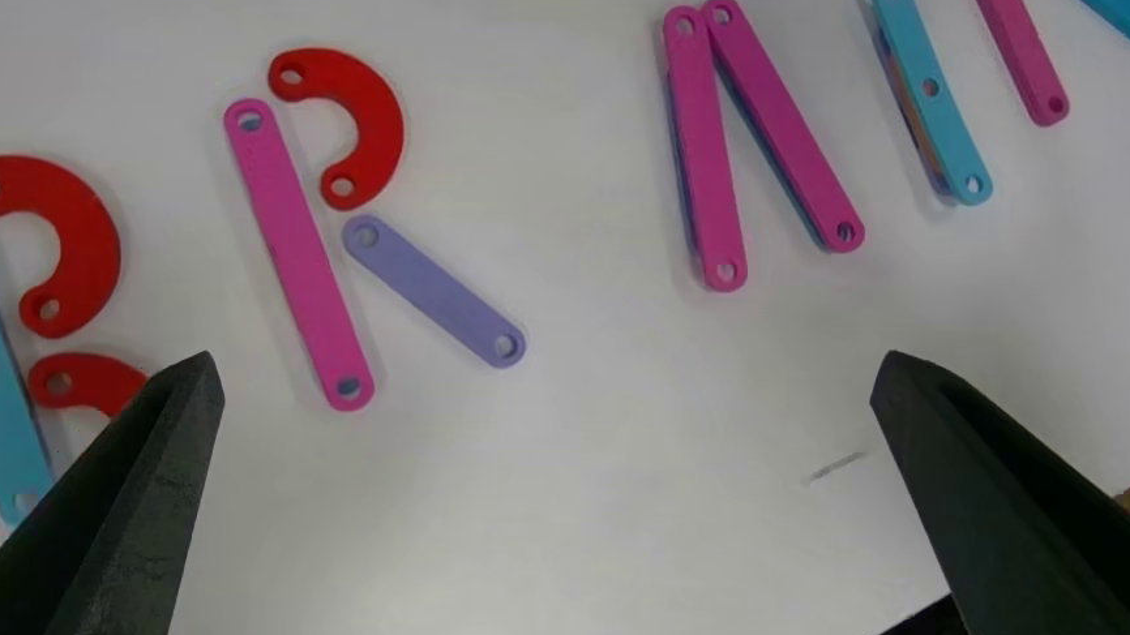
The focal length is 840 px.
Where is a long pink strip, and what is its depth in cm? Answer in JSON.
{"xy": [697, 116], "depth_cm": 36.6}
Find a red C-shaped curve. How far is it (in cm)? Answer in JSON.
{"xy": [315, 73], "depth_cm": 34.3}
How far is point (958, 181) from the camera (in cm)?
38.6
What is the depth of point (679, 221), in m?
0.37
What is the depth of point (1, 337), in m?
0.30
